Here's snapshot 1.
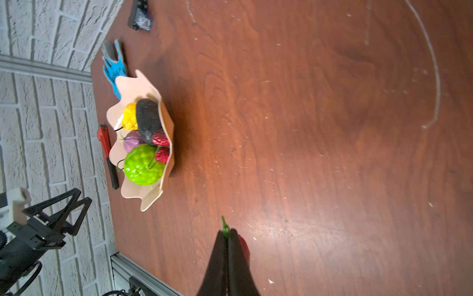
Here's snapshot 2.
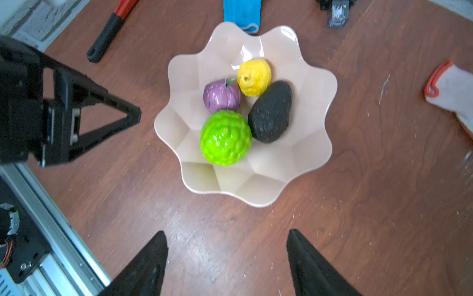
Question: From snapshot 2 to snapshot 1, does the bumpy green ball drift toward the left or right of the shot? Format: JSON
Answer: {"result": "left"}

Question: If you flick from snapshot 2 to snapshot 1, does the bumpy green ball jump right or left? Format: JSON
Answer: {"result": "left"}

